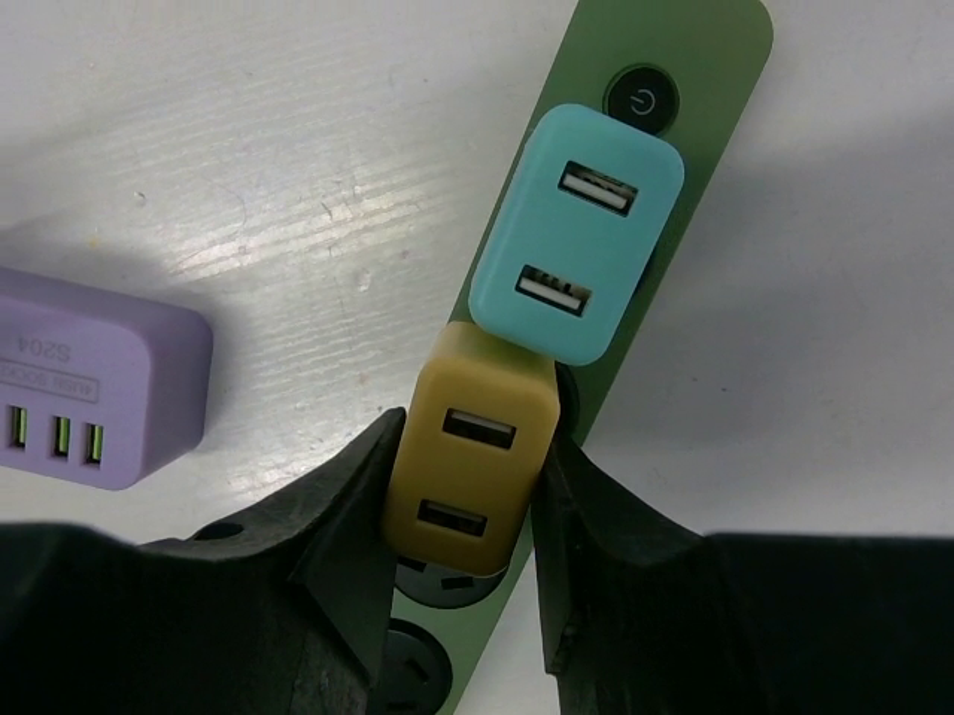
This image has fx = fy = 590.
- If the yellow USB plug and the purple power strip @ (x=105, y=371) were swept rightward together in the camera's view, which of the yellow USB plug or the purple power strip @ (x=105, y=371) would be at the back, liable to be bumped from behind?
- the purple power strip
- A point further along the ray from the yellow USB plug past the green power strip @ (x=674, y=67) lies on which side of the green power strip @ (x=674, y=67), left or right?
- right
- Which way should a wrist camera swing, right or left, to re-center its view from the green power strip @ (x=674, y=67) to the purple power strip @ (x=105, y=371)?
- left
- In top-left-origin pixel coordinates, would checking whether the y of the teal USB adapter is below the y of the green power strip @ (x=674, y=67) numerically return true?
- no
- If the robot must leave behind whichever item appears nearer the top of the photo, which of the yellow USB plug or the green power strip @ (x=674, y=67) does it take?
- the yellow USB plug
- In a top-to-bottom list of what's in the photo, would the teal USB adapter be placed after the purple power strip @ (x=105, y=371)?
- no
